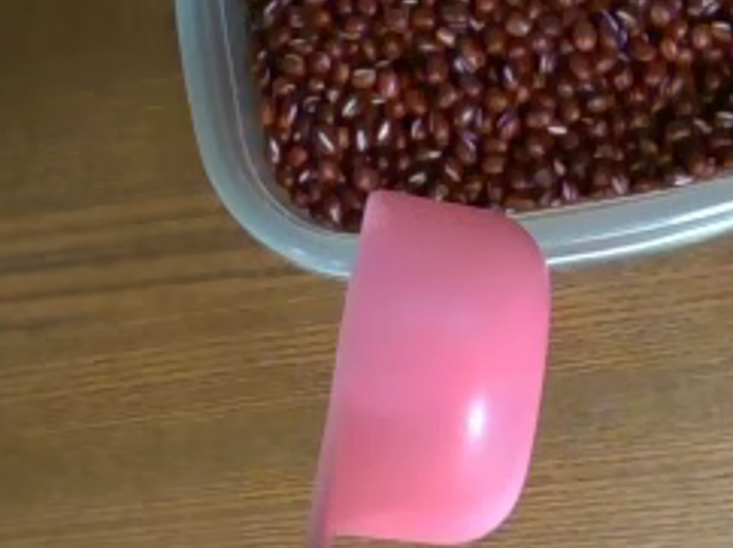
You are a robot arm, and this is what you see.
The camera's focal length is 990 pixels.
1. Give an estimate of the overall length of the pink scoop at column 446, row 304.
0.039 m
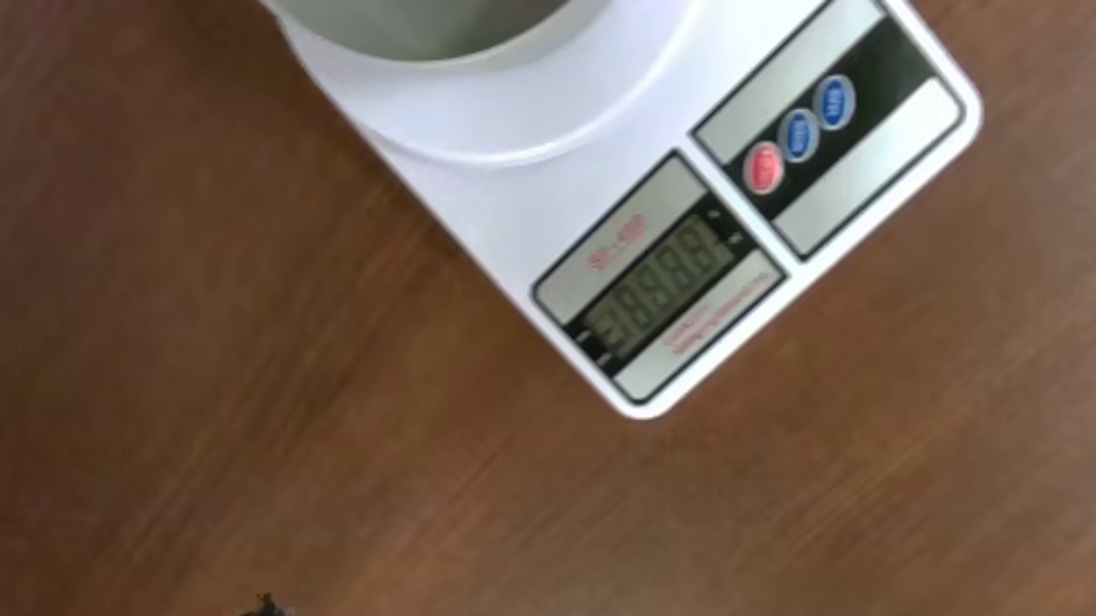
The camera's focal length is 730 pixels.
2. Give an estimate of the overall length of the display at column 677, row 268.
0.051 m
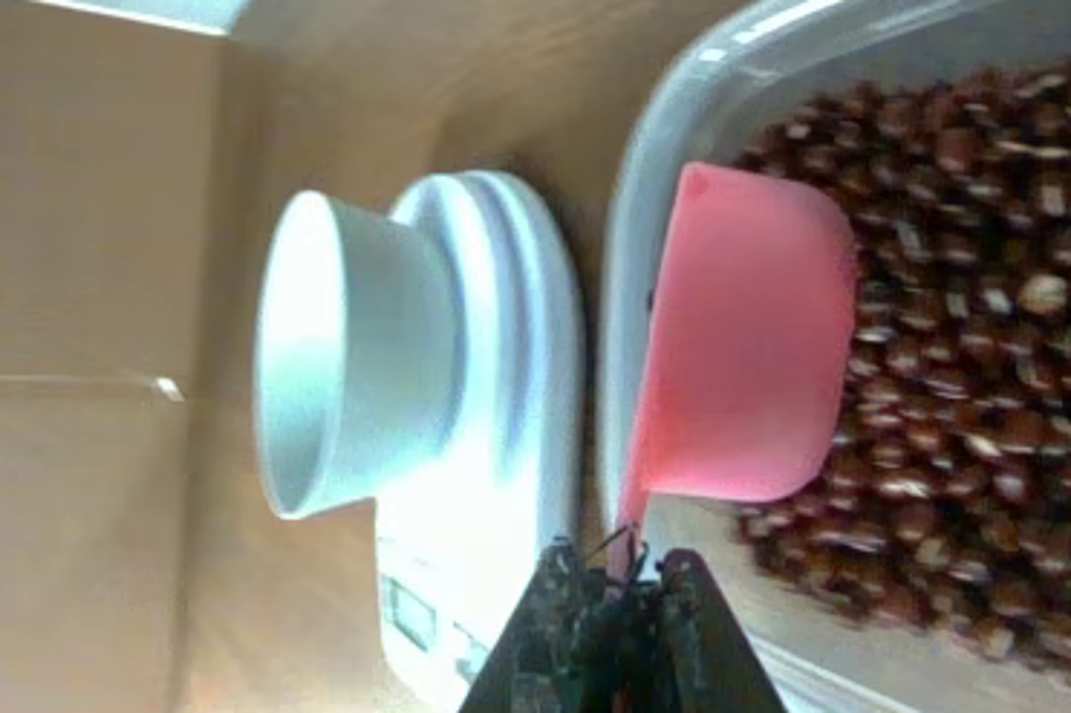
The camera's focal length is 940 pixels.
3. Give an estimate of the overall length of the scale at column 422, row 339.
0.219 m
